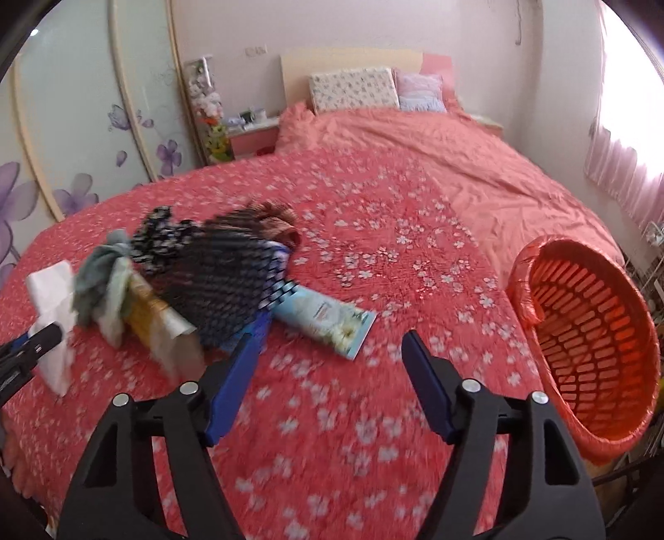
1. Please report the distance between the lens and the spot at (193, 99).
About 1507 mm.
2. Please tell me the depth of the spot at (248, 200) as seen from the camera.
About 300 mm.
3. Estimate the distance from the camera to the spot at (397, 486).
About 97 mm.
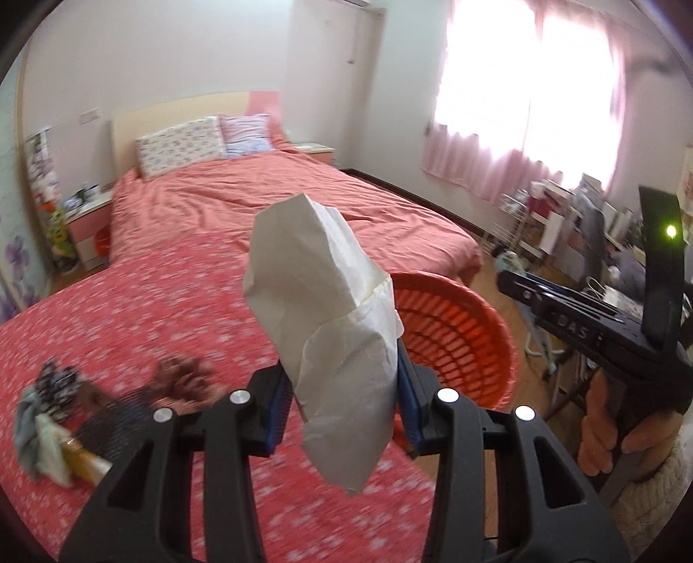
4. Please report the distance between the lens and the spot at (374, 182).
About 2984 mm.
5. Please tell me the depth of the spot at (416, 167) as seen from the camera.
About 2529 mm.
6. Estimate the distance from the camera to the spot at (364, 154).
About 2913 mm.
